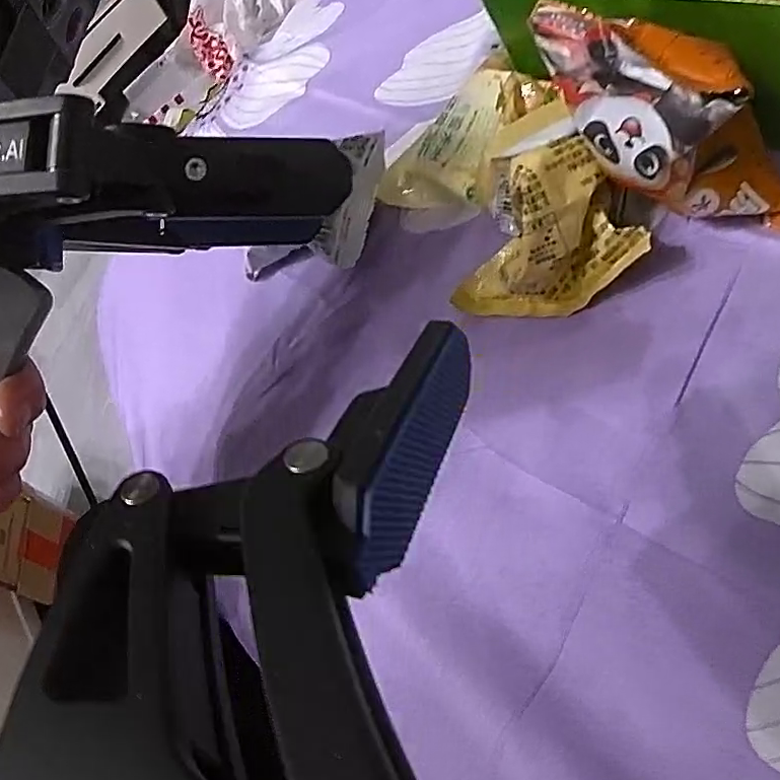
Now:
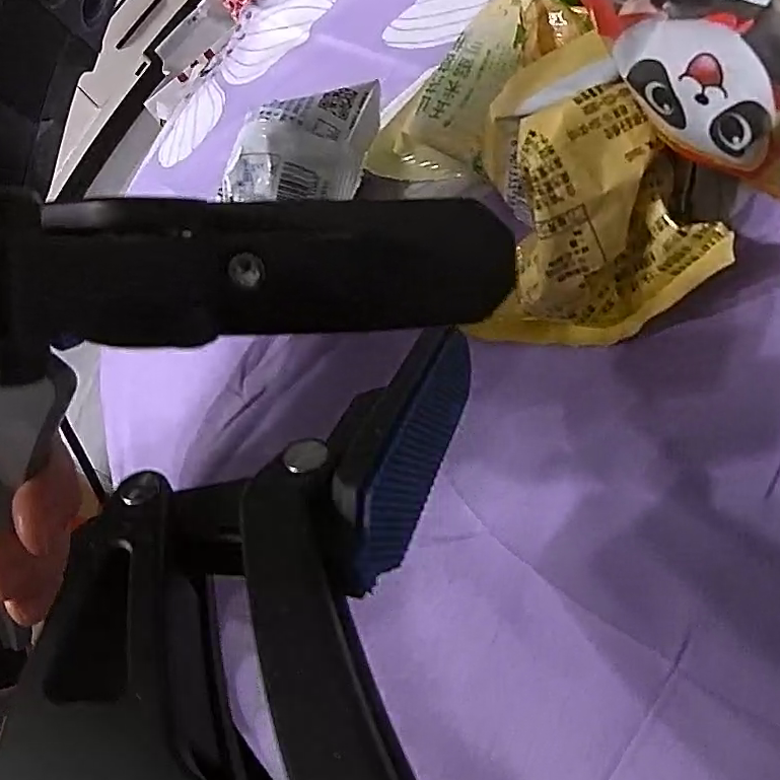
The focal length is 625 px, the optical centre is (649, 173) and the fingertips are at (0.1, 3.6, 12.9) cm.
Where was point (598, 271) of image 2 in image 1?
[562, 258]
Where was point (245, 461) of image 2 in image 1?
[245, 456]
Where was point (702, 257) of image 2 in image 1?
[630, 249]
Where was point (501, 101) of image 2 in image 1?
[494, 147]
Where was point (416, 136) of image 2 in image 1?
[416, 173]
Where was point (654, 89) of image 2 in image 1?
[600, 139]
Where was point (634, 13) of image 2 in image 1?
[588, 92]
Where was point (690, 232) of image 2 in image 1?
[622, 232]
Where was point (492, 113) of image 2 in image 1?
[487, 155]
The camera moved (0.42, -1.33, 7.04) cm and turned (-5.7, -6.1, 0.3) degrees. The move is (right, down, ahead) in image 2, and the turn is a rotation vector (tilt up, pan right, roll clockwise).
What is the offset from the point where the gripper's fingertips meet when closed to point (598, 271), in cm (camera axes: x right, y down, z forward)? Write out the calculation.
Same point in image 1: (562, 258)
Lens distortion: small
With the camera's turn undone = (562, 258) rotated by (5.7, 6.1, -0.3) degrees = (630, 195)
Shift in y = 195 - 271 = -76 px
Pixels from centre = 195 - 173 = 22 px
Depth = (focal length · move down - pixels from centre · move ahead) / shift = (625 · (-1.33) - 22 · 7.04) / (-76) = (-831.25 - 154.88) / (-76) = -986.13 / (-76) = 13.0 cm
Right of the camera = (x - centre x) · depth / focal length = (598 - 649) · 13.0 / 625 = -1.1 cm
Down from the camera = (y - centre y) · depth / focal length = (271 - 173) · 13.0 / 625 = 2.0 cm
Offset = (right, down, depth) - fingertips = (-1.1, 2.0, 13.0) - (0.1, 3.6, 12.9) = (-1.2, -1.6, 0.1) cm
Between the fingers? maybe
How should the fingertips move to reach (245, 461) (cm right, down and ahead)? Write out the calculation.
Same point in image 1: (245, 456)
Lens distortion: too large to triangulate
Estimated depth ≈ 15.1 cm
Right of the camera ≈ -12.7 cm
Down from the camera ≈ 9.1 cm
Offset = (right, down, depth) - fingertips = (-12.7, 9.1, 15.1) - (0.1, 3.6, 12.9) = (-12.8, 5.5, 2.2) cm
Between the fingers? no
